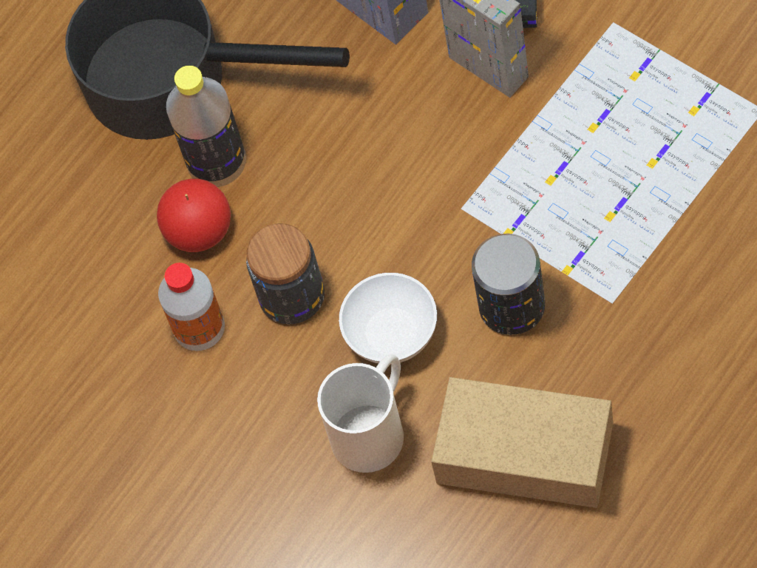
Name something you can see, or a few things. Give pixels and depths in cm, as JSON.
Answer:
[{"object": "bottle", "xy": [205, 128], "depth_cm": 298.3}]

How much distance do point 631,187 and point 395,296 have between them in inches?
11.72

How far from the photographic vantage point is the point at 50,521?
9.643 feet

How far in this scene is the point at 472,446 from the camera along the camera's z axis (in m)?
2.856

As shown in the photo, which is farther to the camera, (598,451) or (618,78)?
(618,78)

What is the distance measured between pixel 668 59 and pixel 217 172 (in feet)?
1.761

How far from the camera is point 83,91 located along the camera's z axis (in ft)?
10.201

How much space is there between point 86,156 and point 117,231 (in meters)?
0.109

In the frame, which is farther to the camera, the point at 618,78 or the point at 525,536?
the point at 618,78

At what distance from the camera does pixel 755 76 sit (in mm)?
3087

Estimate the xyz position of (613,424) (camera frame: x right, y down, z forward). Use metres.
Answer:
(0.255, 0.153, 2.916)

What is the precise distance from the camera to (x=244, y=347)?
3007 millimetres

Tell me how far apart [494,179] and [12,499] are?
25.60 inches

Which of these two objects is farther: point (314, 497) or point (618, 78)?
point (618, 78)

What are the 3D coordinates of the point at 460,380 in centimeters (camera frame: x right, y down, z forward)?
(8.9, 10.4, 289.1)

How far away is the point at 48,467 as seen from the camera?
9.738 feet

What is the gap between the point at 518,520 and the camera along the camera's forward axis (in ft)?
9.448

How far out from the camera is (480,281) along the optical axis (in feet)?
9.478
